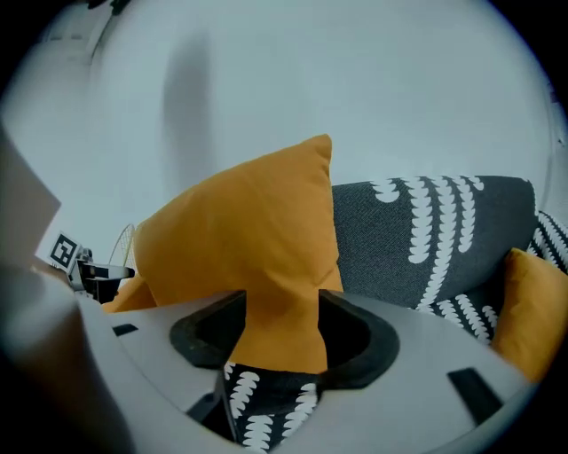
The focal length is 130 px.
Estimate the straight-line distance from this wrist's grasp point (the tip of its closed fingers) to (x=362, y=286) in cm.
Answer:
23.0

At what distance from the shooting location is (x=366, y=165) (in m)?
0.235

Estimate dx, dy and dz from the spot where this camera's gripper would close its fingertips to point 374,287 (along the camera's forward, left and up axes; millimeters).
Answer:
(125, -196, -79)

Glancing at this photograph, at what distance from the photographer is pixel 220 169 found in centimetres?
32.4

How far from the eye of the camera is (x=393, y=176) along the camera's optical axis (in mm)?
224

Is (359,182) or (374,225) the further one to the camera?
(359,182)

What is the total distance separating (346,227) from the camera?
0.229m

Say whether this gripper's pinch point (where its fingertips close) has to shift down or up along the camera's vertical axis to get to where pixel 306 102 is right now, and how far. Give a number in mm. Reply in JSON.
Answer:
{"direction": "up", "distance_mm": 292}

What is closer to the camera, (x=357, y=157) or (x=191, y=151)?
(x=357, y=157)

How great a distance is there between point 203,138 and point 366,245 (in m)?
0.458

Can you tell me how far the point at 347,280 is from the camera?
24.7 centimetres

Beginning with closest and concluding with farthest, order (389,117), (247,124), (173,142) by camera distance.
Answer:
(389,117) → (247,124) → (173,142)

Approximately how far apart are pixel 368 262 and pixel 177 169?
58.0 centimetres

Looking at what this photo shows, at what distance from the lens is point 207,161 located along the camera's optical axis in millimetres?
322

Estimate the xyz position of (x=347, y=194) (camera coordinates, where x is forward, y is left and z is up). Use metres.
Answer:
(0.230, -0.118, 0.054)

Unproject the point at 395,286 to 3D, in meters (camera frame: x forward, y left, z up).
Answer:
(0.216, -0.234, -0.131)

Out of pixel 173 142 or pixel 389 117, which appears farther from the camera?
pixel 173 142

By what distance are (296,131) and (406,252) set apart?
31.9 centimetres

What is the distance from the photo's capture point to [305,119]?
224mm

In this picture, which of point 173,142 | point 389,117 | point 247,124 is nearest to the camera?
point 389,117

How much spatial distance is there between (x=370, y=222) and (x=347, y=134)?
174 millimetres

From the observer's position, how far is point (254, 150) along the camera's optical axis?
0.280 m

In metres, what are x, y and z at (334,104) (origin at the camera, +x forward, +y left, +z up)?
(0.197, -0.098, 0.231)

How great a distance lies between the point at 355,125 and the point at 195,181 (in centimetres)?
44.0

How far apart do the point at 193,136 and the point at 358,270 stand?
52.6 cm

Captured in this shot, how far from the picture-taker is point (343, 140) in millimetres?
226

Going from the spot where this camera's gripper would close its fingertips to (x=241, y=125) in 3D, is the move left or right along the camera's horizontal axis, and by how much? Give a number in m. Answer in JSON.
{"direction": "left", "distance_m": 0.087}
